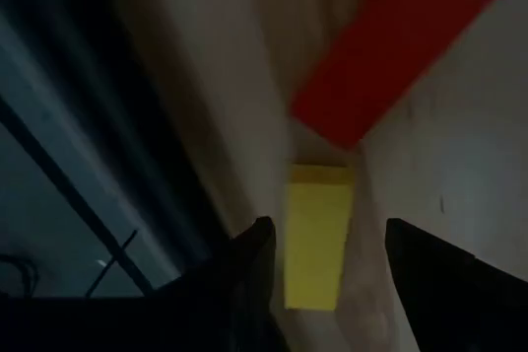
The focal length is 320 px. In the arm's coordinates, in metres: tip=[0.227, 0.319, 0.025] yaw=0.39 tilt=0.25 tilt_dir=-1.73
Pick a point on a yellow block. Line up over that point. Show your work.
Yellow block: pixel (315, 237)
Where the gripper would land: (340, 214)
Gap right in the picture ≈ -0.010 m
Gap up in the picture ≈ -0.011 m
Picture right, in the arm's axes = (cos(yaw), sin(yaw)) = (cos(0.39), sin(0.39)) = (0.925, 0.380)
Picture up, in the arm's axes = (-sin(yaw), cos(yaw)) = (-0.380, 0.925)
Move = gap right × picture right + gap up × picture up = -0.010 × (0.925, 0.380) + (-0.011) × (-0.380, 0.925) = (-0.005, -0.014) m
Target = tip + move = (0.227, 0.319) + (-0.005, -0.014) = (0.222, 0.305) m
Distance to move = √((-0.005)² + (-0.014)²) = 0.015 m
Lined up already (within 0.02 m)? 0.015 < 0.02, so yes
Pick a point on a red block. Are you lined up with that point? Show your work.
Red block: pixel (381, 58)
Where the gripper would land: (340, 214)
Gap right in the picture ≈ 0.009 m
Gap up in the picture ≈ 0.056 m
Picture right, in the arm's axes = (cos(yaw), sin(yaw)) = (cos(0.39), sin(0.39)) = (0.925, 0.380)
Picture up, in the arm's axes = (-sin(yaw), cos(yaw)) = (-0.380, 0.925)
Move = gap right × picture right + gap up × picture up = 0.009 × (0.925, 0.380) + 0.056 × (-0.380, 0.925) = (-0.013, 0.055) m
Target = tip + move = (0.227, 0.319) + (-0.013, 0.055) = (0.214, 0.374) m
Distance to move = √((-0.013)² + 0.055²) = 0.057 m
Lined up (within 0.02 m)? 0.057 ≥ 0.02, so no
